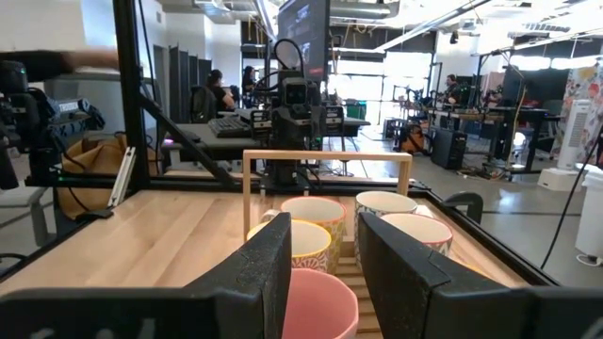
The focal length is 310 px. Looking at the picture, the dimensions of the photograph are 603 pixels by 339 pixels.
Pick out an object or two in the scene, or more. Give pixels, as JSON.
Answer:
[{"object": "person", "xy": [217, 91]}, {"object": "desk", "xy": [201, 132]}]

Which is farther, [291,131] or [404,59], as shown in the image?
[404,59]

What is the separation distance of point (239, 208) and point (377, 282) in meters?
0.606

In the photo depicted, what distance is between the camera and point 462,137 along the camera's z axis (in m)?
4.857

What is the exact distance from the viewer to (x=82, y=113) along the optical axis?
2.835ft

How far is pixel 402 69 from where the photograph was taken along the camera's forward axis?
539.9 cm

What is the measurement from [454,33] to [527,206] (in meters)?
3.280

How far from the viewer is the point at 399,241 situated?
0.080 metres

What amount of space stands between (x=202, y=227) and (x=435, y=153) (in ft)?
17.442

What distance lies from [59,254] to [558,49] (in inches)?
265.81

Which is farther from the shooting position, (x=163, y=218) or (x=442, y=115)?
(x=442, y=115)

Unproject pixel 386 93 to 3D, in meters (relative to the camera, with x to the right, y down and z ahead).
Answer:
(1.575, -1.430, 5.460)

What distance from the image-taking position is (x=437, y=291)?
57 mm

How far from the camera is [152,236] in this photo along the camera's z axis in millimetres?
527

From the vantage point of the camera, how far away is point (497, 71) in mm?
5106

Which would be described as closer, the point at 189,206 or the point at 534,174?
the point at 189,206

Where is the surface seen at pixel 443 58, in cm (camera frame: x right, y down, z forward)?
(255.8, -203.0, 536.1)

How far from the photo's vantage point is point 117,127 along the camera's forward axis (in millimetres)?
1302
